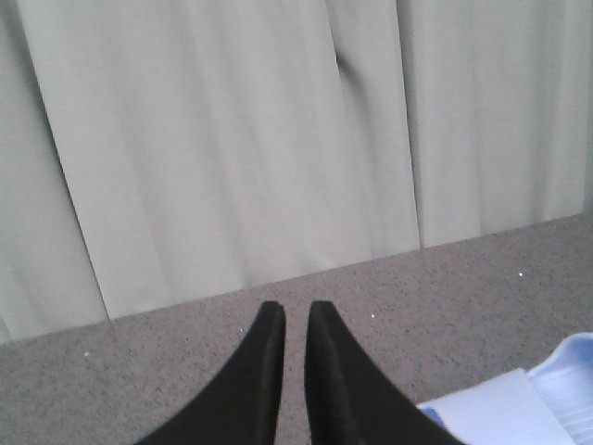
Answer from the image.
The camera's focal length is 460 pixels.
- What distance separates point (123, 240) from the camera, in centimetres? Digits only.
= 56
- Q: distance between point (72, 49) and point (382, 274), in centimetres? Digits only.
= 45
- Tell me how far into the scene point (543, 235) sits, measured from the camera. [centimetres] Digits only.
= 66
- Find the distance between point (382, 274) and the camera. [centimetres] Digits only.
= 61
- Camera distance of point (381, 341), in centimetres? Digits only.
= 50
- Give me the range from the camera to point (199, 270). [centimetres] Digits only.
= 60
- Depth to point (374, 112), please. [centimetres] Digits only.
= 57
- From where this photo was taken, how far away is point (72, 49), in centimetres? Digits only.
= 48
